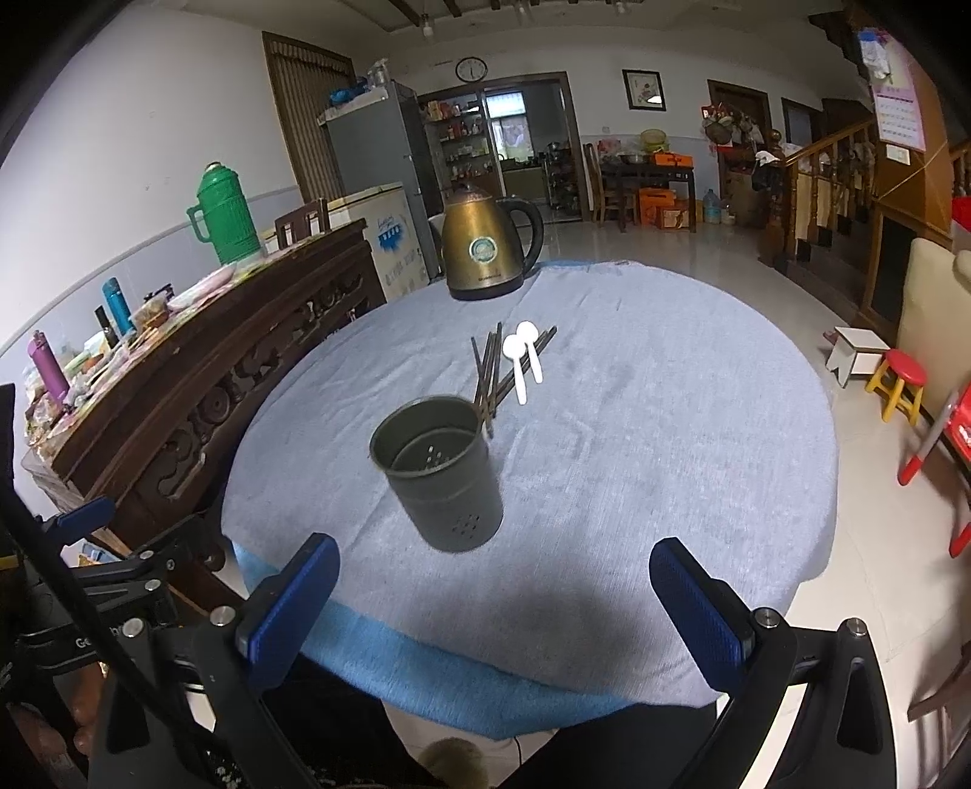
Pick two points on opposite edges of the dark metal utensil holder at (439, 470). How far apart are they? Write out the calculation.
True size: about 12.3 cm
Opposite edges: (415, 402), (463, 552)
Size in pixels = sqrt((463 - 415)^2 + (552 - 402)^2) = 157 px
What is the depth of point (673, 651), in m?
0.188
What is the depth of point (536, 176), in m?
4.046
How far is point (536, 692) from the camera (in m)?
0.189
